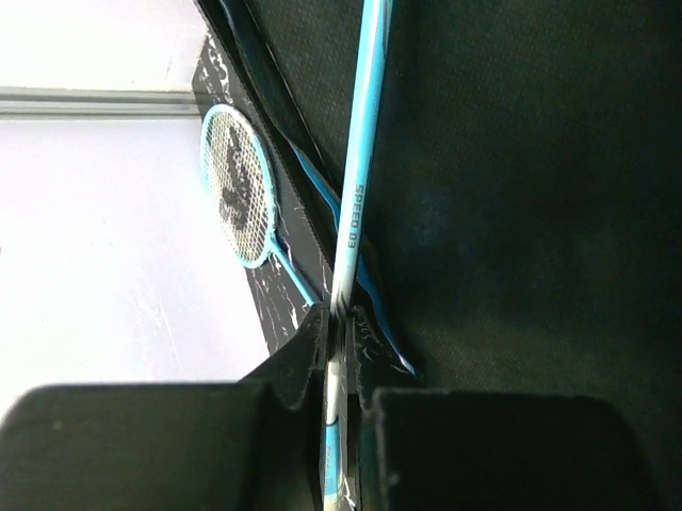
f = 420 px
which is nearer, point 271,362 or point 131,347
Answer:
point 271,362
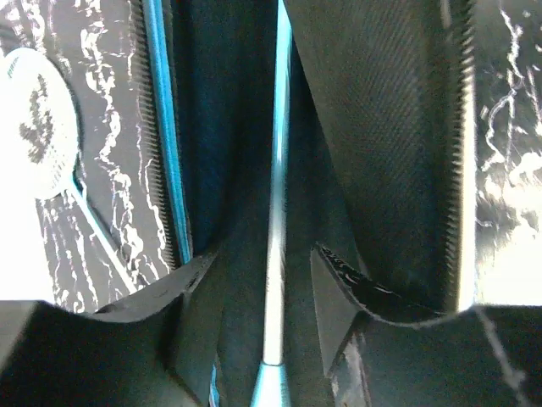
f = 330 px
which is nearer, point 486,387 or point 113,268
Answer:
point 486,387
